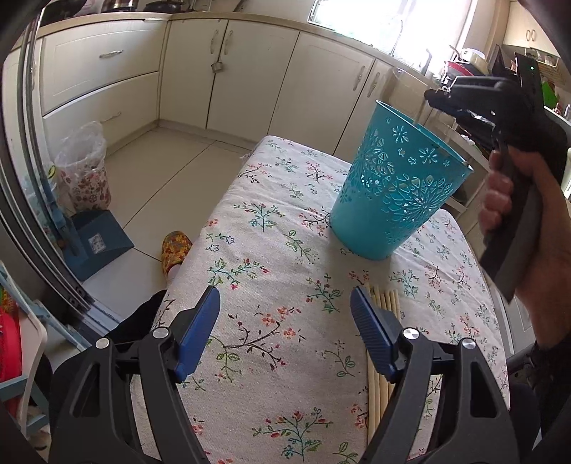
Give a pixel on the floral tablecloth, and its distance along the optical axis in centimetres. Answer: (271, 250), 21.9 cm
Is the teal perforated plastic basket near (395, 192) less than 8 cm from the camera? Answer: No.
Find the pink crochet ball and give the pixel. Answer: The camera can't see the pink crochet ball from here.
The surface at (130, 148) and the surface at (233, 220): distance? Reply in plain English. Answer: Measured point to point, the surface at (130, 148) and the surface at (233, 220) are 119.4 cm apart.
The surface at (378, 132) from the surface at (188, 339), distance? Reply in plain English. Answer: The direct distance between the surface at (378, 132) and the surface at (188, 339) works out to 21.4 cm.
